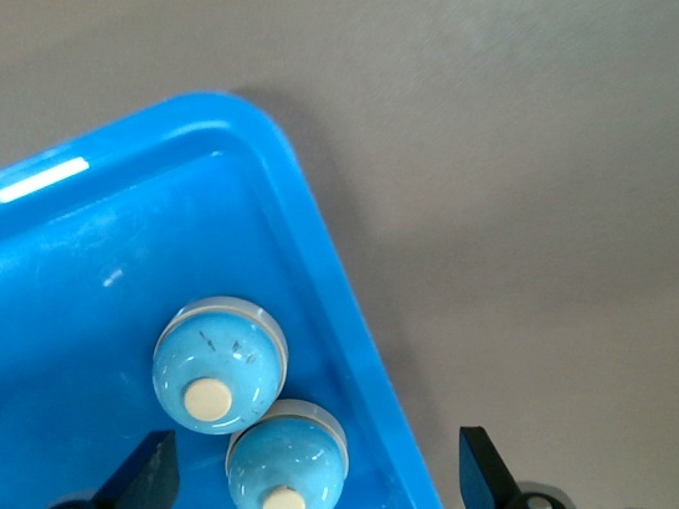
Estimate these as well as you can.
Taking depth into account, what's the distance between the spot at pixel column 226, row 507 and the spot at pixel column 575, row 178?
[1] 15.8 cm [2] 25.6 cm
[2]
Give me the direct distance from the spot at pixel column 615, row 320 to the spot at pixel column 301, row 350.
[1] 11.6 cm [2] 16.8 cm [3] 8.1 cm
[2]
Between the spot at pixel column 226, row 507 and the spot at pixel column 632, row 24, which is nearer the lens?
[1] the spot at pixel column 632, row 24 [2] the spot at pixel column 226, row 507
[1]
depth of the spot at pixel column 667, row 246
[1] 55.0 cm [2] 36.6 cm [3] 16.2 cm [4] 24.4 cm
[4]
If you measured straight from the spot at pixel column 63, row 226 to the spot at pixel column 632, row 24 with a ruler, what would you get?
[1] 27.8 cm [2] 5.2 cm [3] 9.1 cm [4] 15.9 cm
[1]
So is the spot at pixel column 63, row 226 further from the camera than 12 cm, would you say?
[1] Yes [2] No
[1]
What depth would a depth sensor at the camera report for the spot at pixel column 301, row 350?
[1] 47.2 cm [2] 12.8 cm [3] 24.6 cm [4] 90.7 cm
[3]
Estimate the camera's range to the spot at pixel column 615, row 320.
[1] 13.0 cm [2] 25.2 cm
[2]
